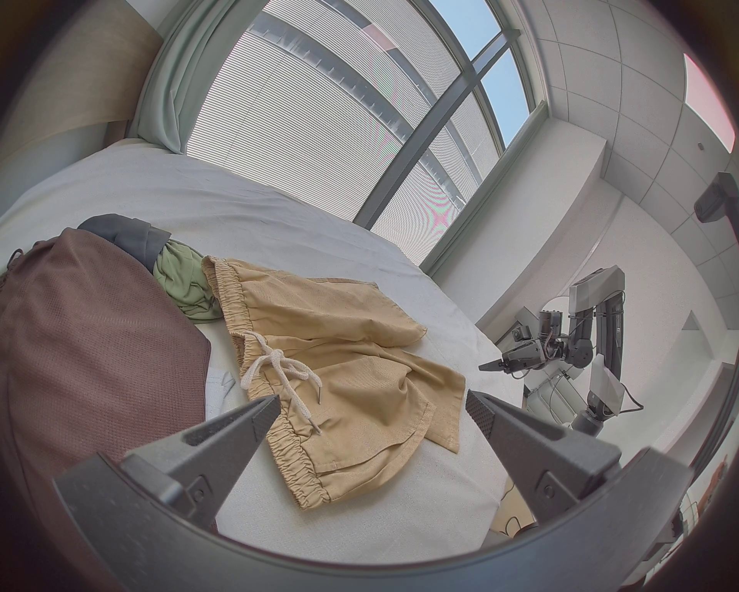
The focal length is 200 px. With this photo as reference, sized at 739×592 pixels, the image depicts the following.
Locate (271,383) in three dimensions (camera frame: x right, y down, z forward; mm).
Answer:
(-107, 95, 195)

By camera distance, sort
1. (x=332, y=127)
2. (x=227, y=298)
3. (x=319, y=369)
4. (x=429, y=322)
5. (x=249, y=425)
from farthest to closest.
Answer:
(x=332, y=127) → (x=429, y=322) → (x=319, y=369) → (x=227, y=298) → (x=249, y=425)

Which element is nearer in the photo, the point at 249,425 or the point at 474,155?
the point at 249,425

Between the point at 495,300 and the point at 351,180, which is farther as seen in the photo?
the point at 495,300

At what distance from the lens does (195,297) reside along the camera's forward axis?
20.0 centimetres

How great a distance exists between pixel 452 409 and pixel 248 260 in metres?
0.515

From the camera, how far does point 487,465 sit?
0.916 ft

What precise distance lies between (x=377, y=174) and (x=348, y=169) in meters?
0.254

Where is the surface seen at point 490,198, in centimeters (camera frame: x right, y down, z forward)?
(130.6, -105.4, 180.0)

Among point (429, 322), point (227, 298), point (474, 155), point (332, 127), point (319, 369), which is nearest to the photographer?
point (227, 298)

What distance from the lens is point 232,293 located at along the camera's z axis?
21.1 centimetres

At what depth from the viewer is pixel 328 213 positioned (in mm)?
1187

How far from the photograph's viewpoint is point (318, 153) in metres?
1.052

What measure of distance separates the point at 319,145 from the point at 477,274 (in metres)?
1.846

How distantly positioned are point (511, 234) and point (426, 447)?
7.066 feet

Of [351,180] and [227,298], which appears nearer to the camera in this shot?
[227,298]

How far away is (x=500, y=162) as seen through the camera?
63.64 inches

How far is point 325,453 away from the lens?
167 mm

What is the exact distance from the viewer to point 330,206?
4.503 ft

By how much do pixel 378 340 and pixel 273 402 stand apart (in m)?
0.294

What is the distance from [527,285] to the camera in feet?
6.828

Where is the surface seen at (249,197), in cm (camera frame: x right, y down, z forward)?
(-44.2, -36.7, 62.4)

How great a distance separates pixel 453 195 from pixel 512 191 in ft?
2.257
